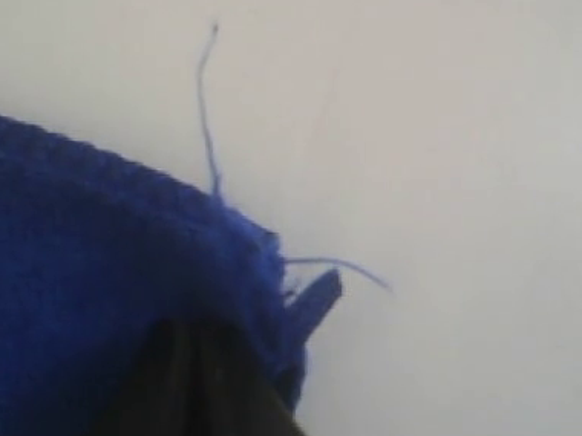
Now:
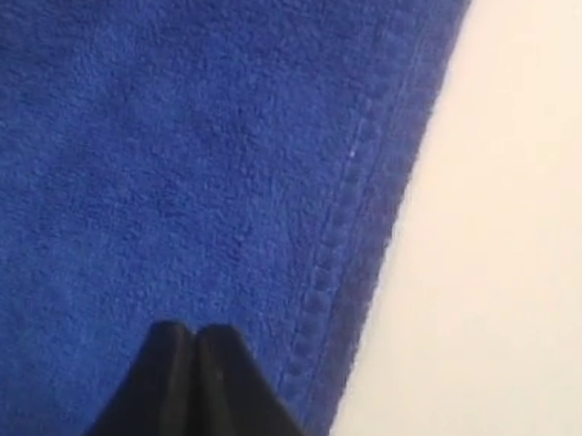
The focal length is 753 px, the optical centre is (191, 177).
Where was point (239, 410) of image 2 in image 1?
on the gripper
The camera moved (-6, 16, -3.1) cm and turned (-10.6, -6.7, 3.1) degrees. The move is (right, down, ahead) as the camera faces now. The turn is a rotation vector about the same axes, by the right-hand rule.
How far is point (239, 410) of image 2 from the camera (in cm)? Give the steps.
Match in image 1: it moves with the camera, so can't triangulate
Depth ≈ 8.9 cm
